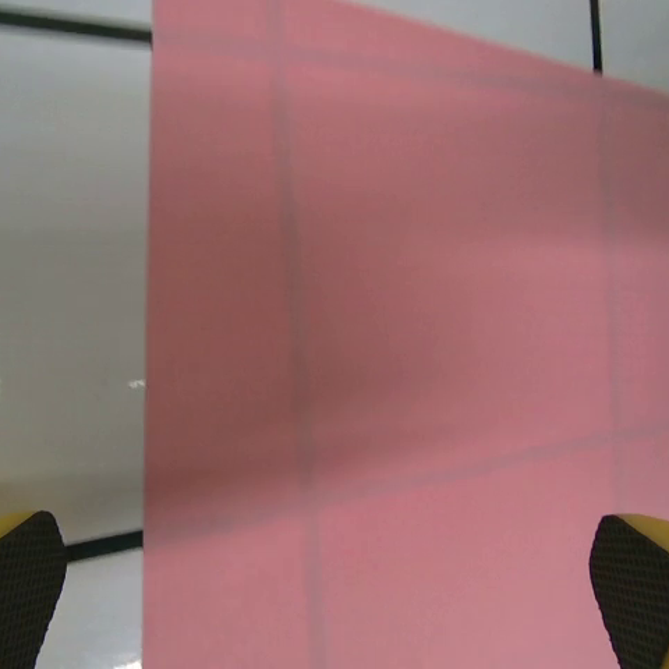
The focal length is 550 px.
Relative to the jaws, the side-to-side position of the pink sheet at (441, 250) is 2.9 cm to the right.
From where the picture was taken, the pink sheet is about 13.8 cm away.
